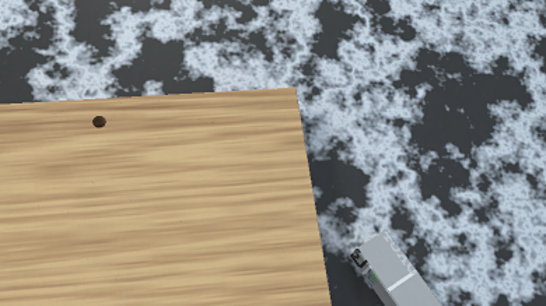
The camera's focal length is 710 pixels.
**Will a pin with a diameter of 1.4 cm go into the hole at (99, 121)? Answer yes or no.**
no

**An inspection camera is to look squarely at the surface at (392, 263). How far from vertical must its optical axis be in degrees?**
0°

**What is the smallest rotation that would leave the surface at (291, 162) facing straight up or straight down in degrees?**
0°

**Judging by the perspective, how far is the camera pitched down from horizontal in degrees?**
65°

